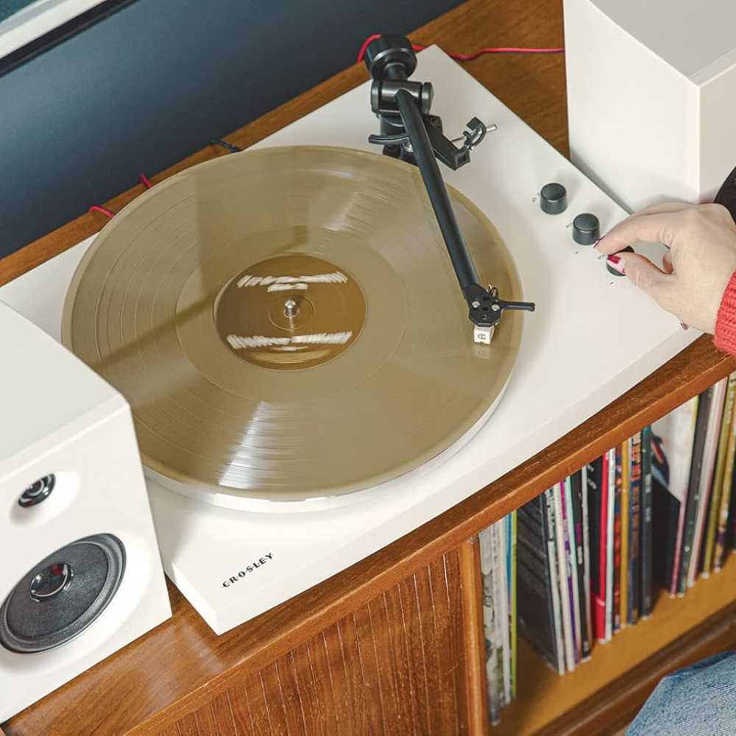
Teleop here, how wide is the gold vinyl record so I can set the jaws? Answer: About 0.30m.
Camera-to-gold vinyl record range? Answer: It's 1.29m away.
